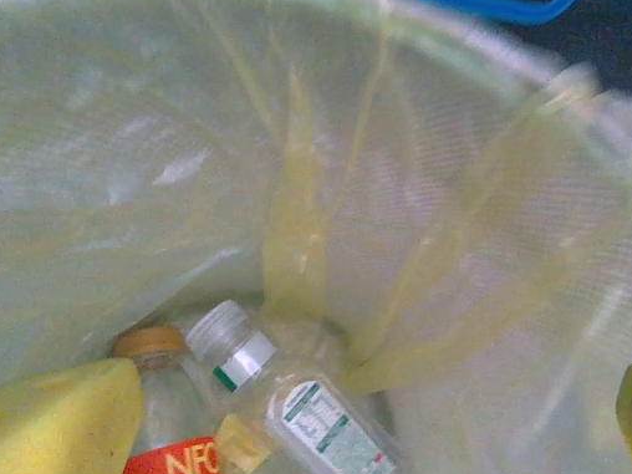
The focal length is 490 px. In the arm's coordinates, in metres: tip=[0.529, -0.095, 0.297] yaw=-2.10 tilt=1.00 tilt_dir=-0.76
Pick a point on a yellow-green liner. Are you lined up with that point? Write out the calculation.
Yellow-green liner: at (348, 159)
Where the gripper would land, going straight down: (256, 436)
Gap right in the image ≈ 0.010 m
Gap up in the image ≈ 0.097 m
Image right, in the arm's axes = (cos(yaw), sin(yaw)) = (cos(-2.10), sin(-2.10)) = (-0.505, -0.863)
Image up, in the arm's axes = (-sin(yaw), cos(yaw)) = (0.863, -0.505)
Move = gap right * image right + gap up * image up = 0.010 * (-0.505, -0.863) + 0.097 * (0.863, -0.505) = (0.079, -0.058) m
New position = tip + move = (0.529, -0.095) + (0.079, -0.058) = (0.608, -0.153) m
Length of the move = sqrt(0.079^2 + (-0.058)^2) = 0.098 m
Lined up (within 0.02 m)? 0.098 >= 0.02, so no
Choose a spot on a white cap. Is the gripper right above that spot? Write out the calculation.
White cap: at (217, 327)
Where the gripper would land, going straight down: (256, 436)
Gap right in the image ≈ -0.031 m
Gap up in the image ≈ 0.061 m
Image right, in the arm's axes = (cos(yaw), sin(yaw)) = (cos(-2.10), sin(-2.10)) = (-0.505, -0.863)
Image up, in the arm's axes = (-sin(yaw), cos(yaw)) = (0.863, -0.505)
Move = gap right * image right + gap up * image up = -0.031 * (-0.505, -0.863) + 0.061 * (0.863, -0.505) = (0.068, -0.004) m
New position = tip + move = (0.529, -0.095) + (0.068, -0.004) = (0.597, -0.099) m
Length of the move = sqrt(0.068^2 + (-0.004)^2) = 0.068 m
Lined up (within 0.02 m)? 0.068 >= 0.02, so no
